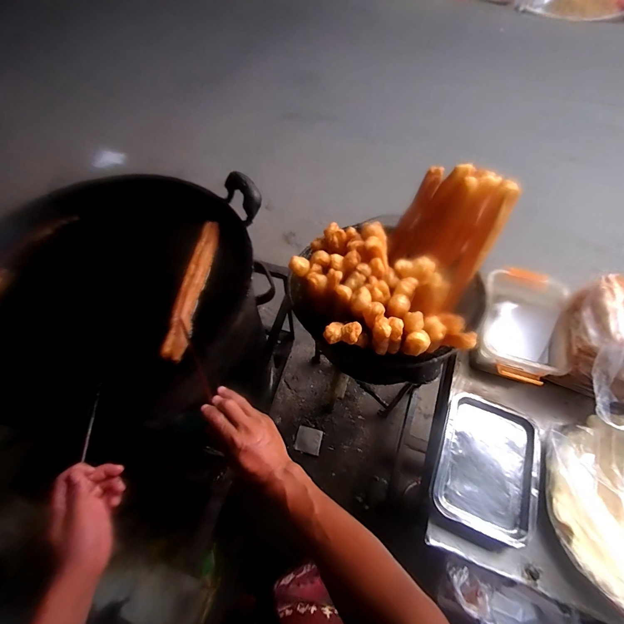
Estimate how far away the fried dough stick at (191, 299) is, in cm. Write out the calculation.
Edges: (211, 221), (170, 361)
Real size ≈ 32.3 cm
Size in pixels = √((211 − 170)² + (361 − 221)²) = 146 px
Focal length ≈ 330 px
Depth = focal length × real size ÷ size in pixels = 330 × 32.3 ÷ 146 = 73.0 cm
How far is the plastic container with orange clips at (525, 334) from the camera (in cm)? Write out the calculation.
Edges: (518, 268), (518, 381)
Real size ≈ 26.5 cm
Size in pixels = 381 − 268 = 113 px
Depth = focal length × real size ÷ size in pixels = 330 × 26.5 ÷ 113 = 77.4 cm
